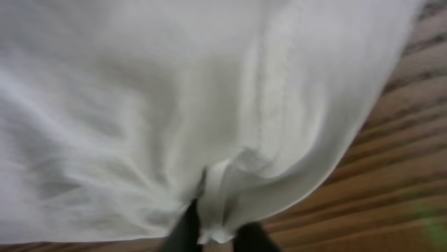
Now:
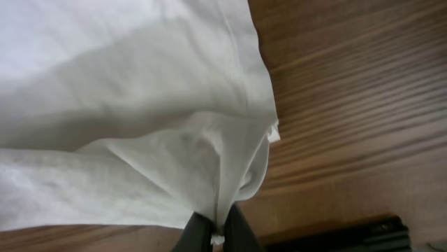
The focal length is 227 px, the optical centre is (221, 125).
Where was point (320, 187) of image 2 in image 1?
out of view
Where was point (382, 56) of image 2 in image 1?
out of view
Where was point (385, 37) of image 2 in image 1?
out of view
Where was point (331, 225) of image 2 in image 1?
out of view
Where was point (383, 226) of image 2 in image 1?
out of view
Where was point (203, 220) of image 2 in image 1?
on the gripper
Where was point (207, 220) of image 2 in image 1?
on the gripper
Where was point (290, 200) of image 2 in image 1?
out of view
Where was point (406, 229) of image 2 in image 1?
out of view
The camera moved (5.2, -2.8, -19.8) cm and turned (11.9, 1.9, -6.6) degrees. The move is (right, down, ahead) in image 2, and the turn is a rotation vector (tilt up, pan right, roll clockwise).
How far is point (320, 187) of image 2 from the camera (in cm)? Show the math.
Same point in image 1: out of view, so can't triangulate
Estimated depth ≈ 26.5 cm
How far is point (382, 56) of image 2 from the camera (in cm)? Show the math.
Same point in image 1: out of view, so can't triangulate
Estimated depth ≈ 20.0 cm
